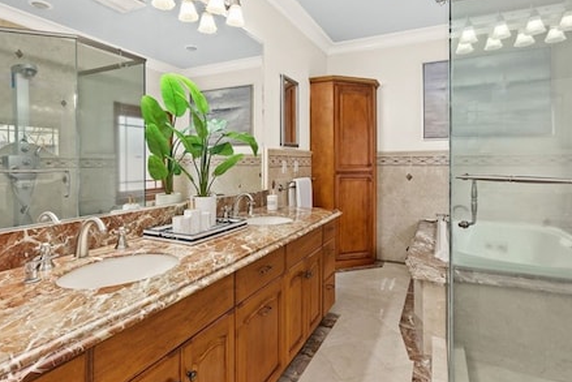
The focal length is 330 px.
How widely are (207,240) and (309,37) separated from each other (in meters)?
2.71

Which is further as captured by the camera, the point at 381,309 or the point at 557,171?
the point at 381,309

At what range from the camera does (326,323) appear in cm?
250

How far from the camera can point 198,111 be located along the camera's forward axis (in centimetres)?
182

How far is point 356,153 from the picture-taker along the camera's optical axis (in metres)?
3.59

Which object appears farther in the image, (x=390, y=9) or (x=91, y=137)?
(x=390, y=9)

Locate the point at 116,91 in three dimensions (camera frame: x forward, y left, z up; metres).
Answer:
(1.41, 0.76, 0.45)

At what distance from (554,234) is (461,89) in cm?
76

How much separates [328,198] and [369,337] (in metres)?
1.49

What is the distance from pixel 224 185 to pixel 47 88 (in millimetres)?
1151

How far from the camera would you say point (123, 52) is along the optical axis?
4.67 ft

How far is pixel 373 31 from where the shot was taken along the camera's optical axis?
3.52 m

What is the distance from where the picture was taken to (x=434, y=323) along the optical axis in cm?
208

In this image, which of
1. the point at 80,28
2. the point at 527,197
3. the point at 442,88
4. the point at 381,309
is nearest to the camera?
the point at 80,28

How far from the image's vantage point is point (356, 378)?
1.91 m

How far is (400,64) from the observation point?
366 centimetres

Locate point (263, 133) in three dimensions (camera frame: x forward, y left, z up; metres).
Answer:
(2.48, 0.17, 0.45)

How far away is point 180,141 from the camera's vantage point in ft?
5.58

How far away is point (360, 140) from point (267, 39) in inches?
62.2

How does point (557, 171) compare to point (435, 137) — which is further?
point (435, 137)

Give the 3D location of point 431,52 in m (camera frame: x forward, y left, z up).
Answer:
(3.50, -1.60, 1.53)

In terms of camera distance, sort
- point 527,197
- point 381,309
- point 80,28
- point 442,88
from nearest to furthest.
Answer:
point 80,28 → point 527,197 → point 381,309 → point 442,88

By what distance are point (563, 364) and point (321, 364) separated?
114 cm
